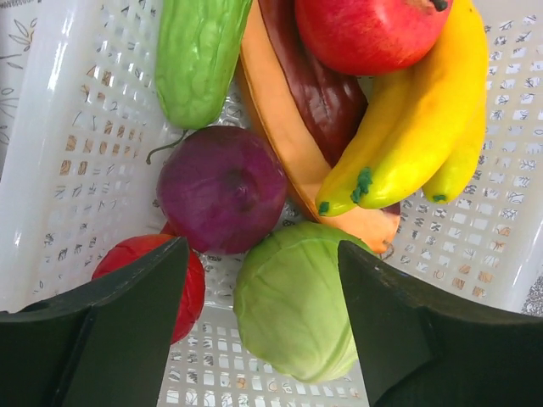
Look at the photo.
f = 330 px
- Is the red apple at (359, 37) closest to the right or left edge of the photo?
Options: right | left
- right
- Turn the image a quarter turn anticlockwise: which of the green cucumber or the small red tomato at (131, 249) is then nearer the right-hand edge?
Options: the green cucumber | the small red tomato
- the small red tomato
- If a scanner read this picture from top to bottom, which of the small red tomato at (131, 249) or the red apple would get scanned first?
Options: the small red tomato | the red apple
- the red apple
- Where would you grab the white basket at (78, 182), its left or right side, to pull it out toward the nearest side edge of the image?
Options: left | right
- left
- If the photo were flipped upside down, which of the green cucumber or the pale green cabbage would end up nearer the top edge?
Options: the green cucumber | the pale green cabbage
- the pale green cabbage
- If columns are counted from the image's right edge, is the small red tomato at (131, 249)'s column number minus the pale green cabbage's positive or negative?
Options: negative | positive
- positive
